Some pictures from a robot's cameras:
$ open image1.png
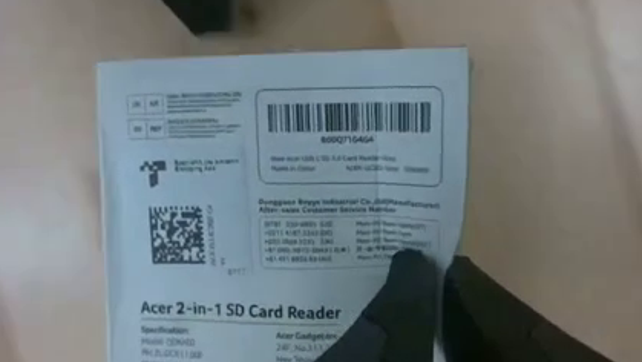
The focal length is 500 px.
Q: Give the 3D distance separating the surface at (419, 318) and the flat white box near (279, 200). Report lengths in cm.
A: ~4.8 centimeters.
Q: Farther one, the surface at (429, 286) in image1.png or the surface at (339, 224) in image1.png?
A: The surface at (339, 224) in image1.png.
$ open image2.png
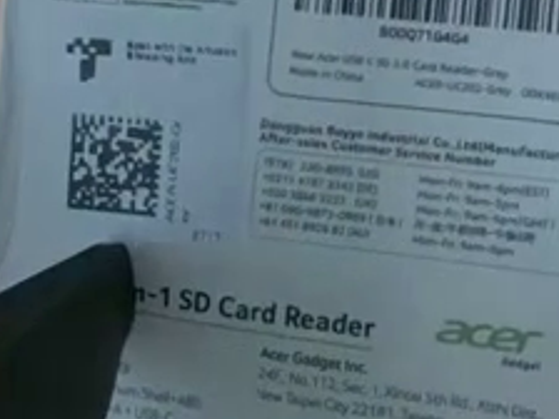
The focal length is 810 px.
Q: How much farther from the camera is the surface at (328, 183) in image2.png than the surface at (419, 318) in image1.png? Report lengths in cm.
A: 3.3 centimeters.
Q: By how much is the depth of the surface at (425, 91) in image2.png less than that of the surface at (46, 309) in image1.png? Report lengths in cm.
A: 2.4 centimeters.
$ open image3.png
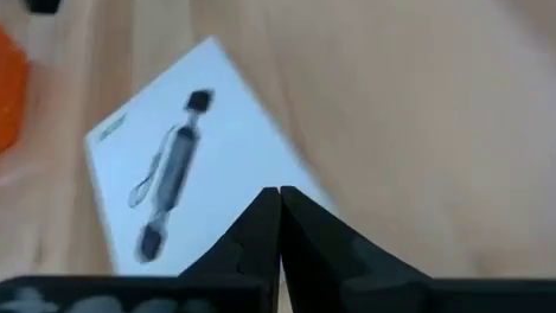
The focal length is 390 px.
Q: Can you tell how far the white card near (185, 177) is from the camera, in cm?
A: ~15.2 centimeters.
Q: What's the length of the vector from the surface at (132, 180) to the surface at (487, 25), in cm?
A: ~15.3 centimeters.
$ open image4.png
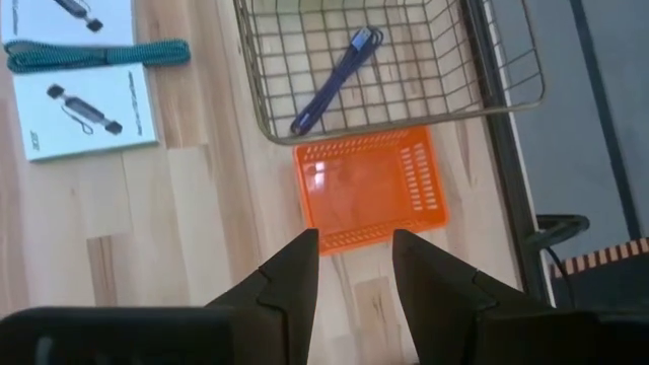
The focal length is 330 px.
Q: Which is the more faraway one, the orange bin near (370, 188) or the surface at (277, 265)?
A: The orange bin near (370, 188).
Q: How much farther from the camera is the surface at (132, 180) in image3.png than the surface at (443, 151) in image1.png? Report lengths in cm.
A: 6.2 centimeters.
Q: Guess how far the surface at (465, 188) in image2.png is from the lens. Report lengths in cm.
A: ~10.3 centimeters.
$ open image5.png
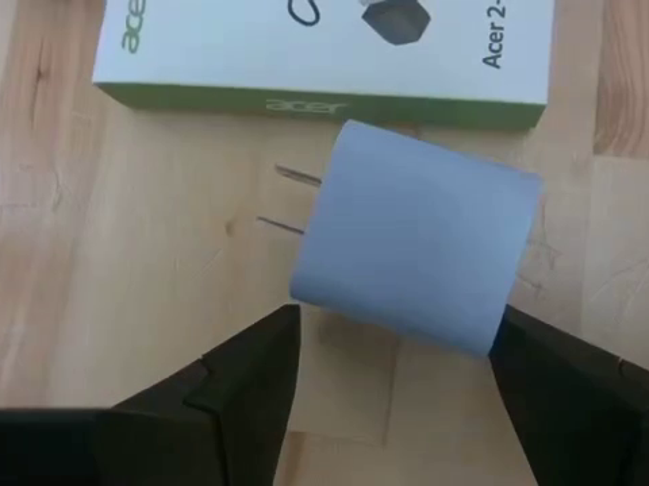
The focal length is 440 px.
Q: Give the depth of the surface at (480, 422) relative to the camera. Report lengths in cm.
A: ~10.2 centimeters.
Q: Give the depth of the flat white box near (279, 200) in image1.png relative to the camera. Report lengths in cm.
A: ~11.1 centimeters.
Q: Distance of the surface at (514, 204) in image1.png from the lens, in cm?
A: ~9.7 centimeters.
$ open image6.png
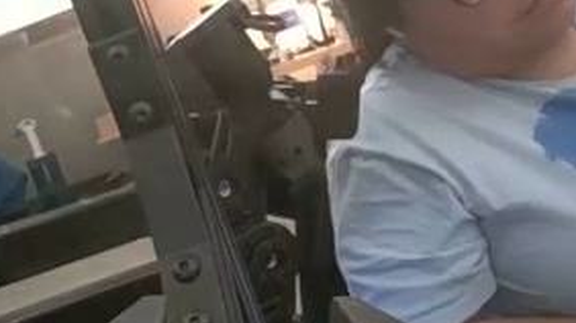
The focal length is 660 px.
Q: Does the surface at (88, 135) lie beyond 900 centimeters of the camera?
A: No.
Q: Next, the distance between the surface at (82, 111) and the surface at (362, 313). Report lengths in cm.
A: ~484.3 centimeters.
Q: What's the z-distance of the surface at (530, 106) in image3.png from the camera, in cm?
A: ~12.8 centimeters.
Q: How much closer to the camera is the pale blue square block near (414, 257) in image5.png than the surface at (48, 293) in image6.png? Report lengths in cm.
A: 27.9 centimeters.
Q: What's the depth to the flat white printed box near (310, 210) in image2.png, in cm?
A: ~10.5 centimeters.
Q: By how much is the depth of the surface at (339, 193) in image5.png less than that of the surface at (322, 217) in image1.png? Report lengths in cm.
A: 2.1 centimeters.
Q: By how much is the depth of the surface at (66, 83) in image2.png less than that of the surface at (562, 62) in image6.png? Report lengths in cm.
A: 50.1 centimeters.
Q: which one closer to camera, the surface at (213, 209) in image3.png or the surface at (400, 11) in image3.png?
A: The surface at (213, 209) in image3.png.
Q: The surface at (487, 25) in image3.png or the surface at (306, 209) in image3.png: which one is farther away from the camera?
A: The surface at (487, 25) in image3.png.
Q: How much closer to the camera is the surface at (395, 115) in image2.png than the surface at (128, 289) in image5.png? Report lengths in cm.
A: 2.1 centimeters.
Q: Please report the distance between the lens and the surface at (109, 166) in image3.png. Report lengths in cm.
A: ~17.1 centimeters.
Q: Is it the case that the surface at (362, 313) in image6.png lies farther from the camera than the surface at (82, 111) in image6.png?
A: No.
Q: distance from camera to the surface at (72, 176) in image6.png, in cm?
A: ~467.5 centimeters.
